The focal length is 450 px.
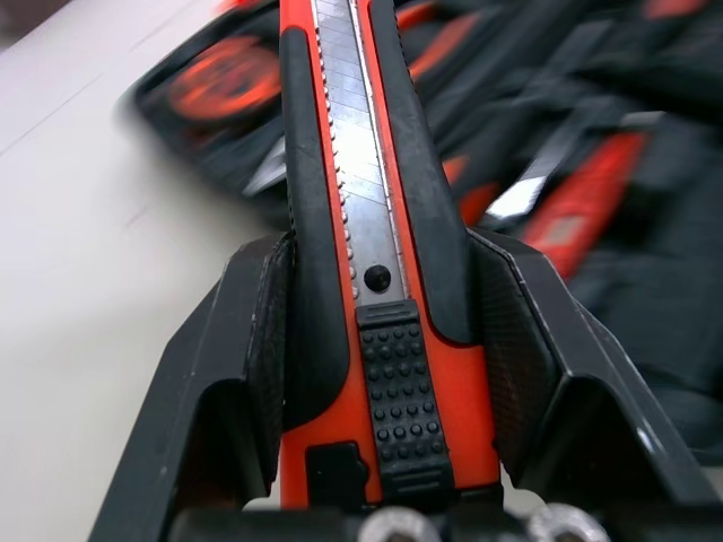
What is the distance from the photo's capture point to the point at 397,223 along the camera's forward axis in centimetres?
8.4

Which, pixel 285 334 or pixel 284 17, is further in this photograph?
pixel 284 17

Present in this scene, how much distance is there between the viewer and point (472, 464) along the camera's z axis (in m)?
0.07

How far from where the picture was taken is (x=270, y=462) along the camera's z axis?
0.06 meters

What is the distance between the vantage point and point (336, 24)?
0.11 metres

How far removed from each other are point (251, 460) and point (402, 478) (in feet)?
0.07

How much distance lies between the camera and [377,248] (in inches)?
3.22

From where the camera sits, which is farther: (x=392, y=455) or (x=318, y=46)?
(x=318, y=46)

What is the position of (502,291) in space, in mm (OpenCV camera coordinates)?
(21, 4, 68)

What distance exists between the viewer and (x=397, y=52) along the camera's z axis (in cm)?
10.4

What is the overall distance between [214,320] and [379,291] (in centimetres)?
2.9

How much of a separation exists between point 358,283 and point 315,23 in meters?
0.07

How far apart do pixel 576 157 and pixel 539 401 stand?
0.12 metres

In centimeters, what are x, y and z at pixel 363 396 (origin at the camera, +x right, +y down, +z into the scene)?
(0.0, 2.0, 7.1)

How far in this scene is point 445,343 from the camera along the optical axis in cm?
7.5

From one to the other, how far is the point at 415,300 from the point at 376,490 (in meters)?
0.03

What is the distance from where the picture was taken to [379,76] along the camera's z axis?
0.329ft

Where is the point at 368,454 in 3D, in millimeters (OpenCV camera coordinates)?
(1, 29, 68)

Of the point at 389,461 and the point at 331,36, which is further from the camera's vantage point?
the point at 331,36

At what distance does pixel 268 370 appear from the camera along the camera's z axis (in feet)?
0.20
